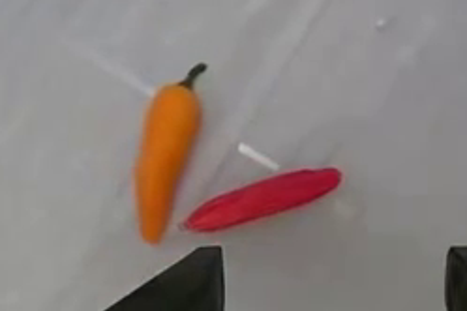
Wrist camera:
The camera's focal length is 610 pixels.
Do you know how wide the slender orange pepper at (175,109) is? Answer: around 0.7 inches
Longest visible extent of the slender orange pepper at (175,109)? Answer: around 2.3 inches
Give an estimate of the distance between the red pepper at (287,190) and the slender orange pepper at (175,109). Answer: around 1.9 inches
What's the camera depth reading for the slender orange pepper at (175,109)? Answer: around 8.2 inches
